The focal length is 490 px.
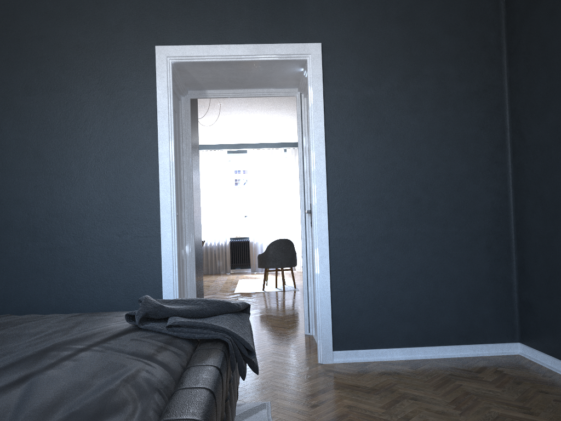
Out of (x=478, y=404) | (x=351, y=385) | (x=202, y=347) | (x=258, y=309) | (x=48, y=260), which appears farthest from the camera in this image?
(x=258, y=309)

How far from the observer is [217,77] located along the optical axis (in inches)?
158

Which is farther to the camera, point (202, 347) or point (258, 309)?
point (258, 309)

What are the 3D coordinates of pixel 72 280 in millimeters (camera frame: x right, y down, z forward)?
(-1447, 436, 3381)

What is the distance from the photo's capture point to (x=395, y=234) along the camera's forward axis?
3.49 meters

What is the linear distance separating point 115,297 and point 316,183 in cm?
162

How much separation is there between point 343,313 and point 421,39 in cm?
206

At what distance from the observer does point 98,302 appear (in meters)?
3.39

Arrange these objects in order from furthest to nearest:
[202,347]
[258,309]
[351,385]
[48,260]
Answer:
[258,309] > [48,260] > [351,385] > [202,347]

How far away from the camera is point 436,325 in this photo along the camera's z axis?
349 centimetres

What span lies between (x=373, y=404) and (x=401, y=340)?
956 mm

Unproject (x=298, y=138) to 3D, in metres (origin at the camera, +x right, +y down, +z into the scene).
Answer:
(0.17, -0.73, 4.43)

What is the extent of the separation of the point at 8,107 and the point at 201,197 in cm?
746

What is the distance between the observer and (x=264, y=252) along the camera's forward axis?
7543 millimetres

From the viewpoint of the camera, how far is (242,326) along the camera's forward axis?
2028 mm

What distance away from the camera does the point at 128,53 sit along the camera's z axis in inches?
135

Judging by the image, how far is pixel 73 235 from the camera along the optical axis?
3.39m

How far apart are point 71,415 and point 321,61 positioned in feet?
9.79

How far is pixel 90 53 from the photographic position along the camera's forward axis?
3.42 metres

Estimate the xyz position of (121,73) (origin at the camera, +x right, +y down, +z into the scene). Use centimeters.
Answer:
(-112, -102, 343)

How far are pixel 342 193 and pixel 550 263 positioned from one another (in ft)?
4.64

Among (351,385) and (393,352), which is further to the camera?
(393,352)
